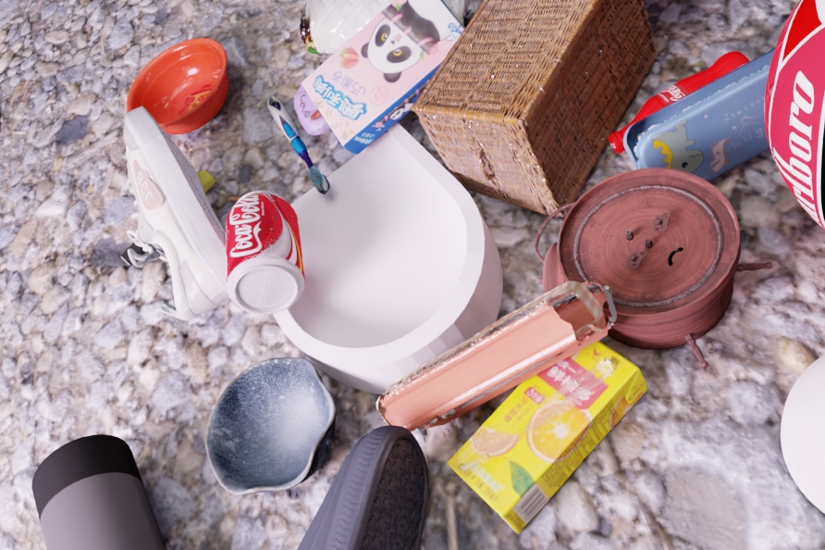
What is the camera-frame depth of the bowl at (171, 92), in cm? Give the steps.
Edge pixels: (130, 87), (229, 87)
Actual size across the view ≈ 11.1 cm
Size in the image = 229 − 130 = 99 px
Focal length ≈ 850 px
Distance from the camera = focal length × actual size / size in the image = 850 × 11.1 / 99 = 95.3 cm
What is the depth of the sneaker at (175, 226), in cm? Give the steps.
Edge pixels: (156, 122), (169, 314)
Actual size across the view ≈ 18.4 cm
Size in the image = √((169 − 156)² + (314 − 122)²) = 192 px
Distance from the camera = focal length × actual size / size in the image = 850 × 18.4 / 192 = 81.5 cm
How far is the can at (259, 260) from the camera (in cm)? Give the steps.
Edge pixels: (263, 191), (266, 313)
Actual size across the view ≈ 10.4 cm
Size in the image = √((266 − 263)² + (313 − 191)²) = 122 px
Distance from the camera = focal length × actual size / size in the image = 850 × 10.4 / 122 = 72.5 cm
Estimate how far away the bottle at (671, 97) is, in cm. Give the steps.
Edge pixels: (610, 145), (740, 51)
Actual size across the view ≈ 12.8 cm
Size in the image = √((740 − 610)² + (145 − 51)²) = 160 px
Distance from the camera = focal length × actual size / size in the image = 850 × 12.8 / 160 = 68.0 cm
